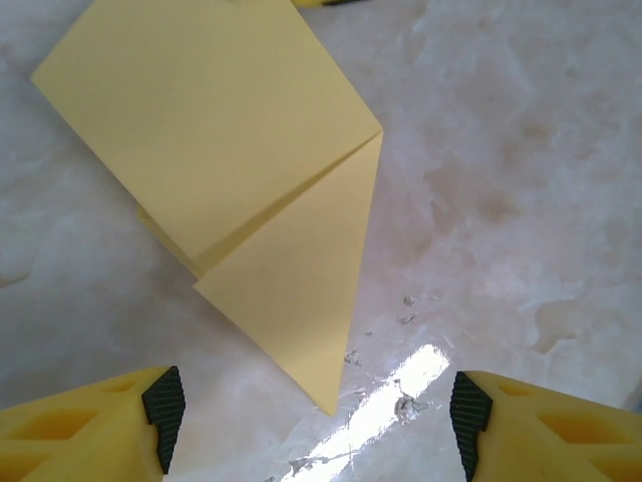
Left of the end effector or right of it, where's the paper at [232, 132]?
left

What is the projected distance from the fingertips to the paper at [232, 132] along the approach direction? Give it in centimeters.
8.1 centimeters

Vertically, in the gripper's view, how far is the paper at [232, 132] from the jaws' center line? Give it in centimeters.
4.5 centimeters up

